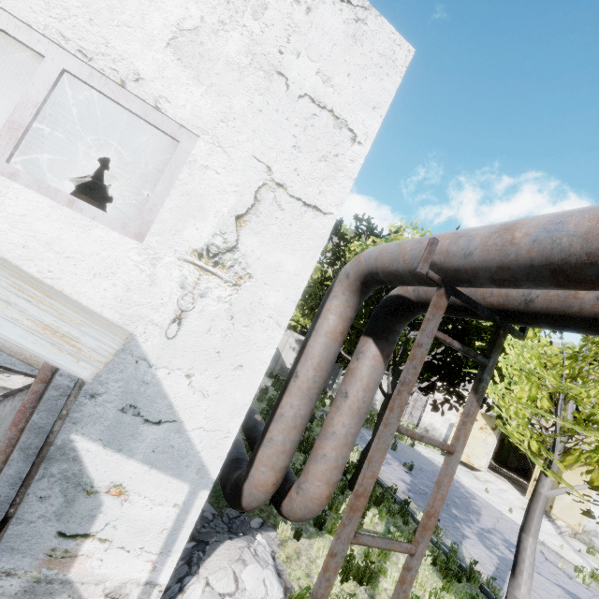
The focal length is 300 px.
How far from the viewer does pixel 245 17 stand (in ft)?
11.0

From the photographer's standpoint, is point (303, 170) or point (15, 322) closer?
point (15, 322)

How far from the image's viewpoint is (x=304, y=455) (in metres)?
10.5

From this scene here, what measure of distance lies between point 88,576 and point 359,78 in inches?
259

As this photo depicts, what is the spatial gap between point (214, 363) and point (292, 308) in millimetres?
1134

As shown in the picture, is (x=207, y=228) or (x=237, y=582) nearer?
(x=207, y=228)

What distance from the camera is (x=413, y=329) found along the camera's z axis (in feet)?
27.9

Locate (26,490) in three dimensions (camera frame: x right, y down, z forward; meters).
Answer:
(-2.54, 1.78, 2.79)

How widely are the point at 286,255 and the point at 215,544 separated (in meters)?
4.31

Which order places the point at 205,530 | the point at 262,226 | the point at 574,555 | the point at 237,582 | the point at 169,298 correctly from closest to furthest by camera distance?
the point at 169,298
the point at 262,226
the point at 237,582
the point at 205,530
the point at 574,555

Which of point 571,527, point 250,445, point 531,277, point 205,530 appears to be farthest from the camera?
point 571,527

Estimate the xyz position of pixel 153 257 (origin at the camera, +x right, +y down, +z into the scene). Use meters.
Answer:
(-1.54, -0.44, 3.17)

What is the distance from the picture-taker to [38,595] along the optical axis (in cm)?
298

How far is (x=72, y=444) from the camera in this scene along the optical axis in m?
3.01

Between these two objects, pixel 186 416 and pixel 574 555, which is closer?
pixel 186 416

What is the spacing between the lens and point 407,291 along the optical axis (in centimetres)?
461

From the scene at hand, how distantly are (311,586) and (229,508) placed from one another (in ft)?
6.42

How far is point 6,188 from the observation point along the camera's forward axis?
8.88 ft

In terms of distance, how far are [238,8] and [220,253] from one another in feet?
8.91

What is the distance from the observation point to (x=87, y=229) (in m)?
2.95

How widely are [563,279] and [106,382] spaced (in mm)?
4070

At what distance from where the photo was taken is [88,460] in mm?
3064

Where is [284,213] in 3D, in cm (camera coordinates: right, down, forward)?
(-18, -105, 367)
